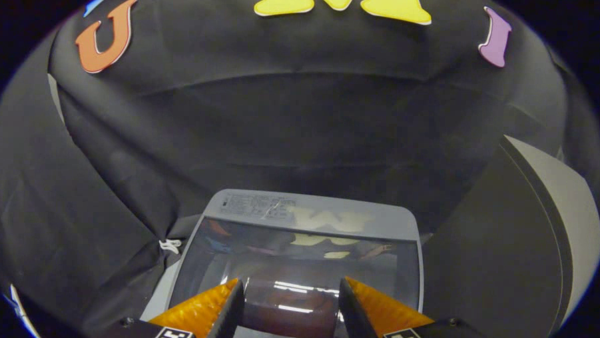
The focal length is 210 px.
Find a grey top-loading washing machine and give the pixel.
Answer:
(303,213)

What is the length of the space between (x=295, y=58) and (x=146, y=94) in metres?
0.434

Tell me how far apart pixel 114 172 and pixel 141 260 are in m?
0.621

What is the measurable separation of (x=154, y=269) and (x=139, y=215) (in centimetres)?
45.7

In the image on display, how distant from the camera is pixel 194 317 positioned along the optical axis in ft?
0.257

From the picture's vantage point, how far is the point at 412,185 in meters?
0.702

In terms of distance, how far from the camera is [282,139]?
1.962 ft

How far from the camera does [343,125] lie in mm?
547

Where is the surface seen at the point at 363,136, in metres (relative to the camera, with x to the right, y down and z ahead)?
(0.173, -0.107, 0.569)

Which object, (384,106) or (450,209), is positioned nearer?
(384,106)

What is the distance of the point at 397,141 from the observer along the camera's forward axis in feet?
1.875

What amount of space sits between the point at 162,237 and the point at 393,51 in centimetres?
132.5

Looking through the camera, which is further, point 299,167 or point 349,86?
point 299,167

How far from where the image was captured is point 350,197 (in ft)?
2.537

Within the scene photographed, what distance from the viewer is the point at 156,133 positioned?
57.6 centimetres

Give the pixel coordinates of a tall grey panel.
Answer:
(557, 222)

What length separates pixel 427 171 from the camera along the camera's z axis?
64.6cm

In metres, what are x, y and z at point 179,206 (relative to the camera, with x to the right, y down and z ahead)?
(-0.578, 0.186, 0.897)

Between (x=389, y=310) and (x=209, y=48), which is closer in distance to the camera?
(x=389, y=310)
